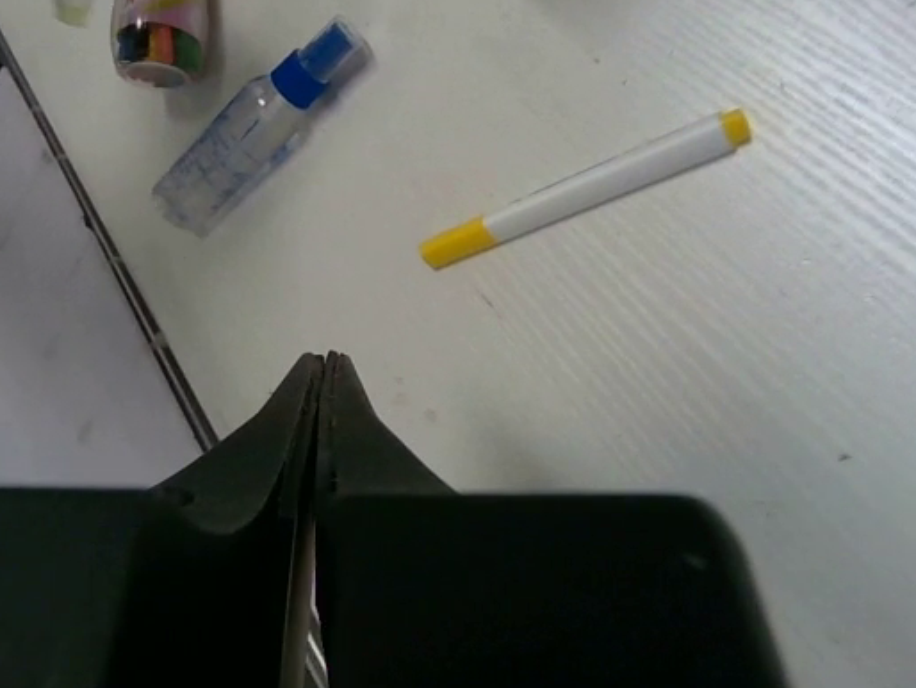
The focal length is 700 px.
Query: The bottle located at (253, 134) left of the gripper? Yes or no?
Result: yes
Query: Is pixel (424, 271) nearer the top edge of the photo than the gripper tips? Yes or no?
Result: yes
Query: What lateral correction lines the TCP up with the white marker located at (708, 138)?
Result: right by 12.0 centimetres
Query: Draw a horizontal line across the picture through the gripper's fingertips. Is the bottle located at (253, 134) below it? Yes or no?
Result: no
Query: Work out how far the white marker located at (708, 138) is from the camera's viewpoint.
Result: 22.5 centimetres
